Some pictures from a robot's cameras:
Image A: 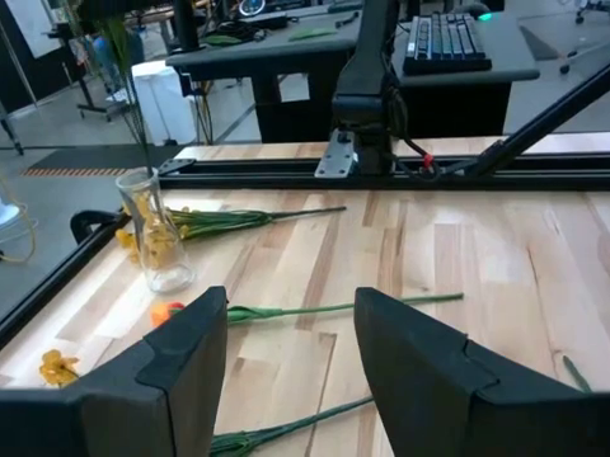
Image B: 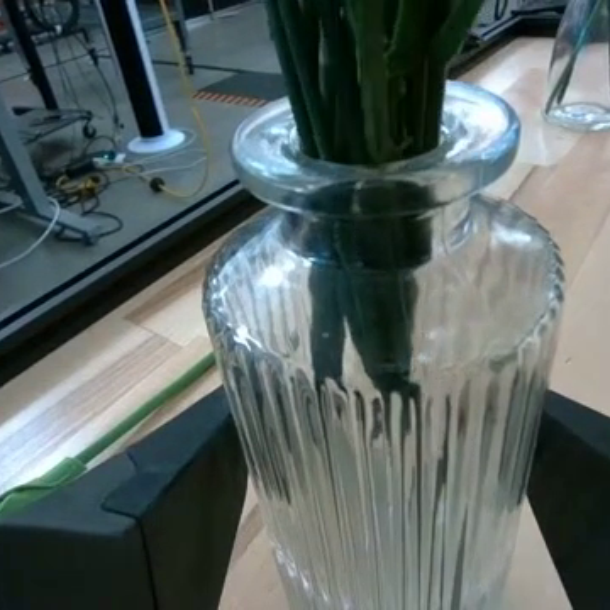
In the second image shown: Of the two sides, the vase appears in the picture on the right.
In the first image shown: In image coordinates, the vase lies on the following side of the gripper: left.
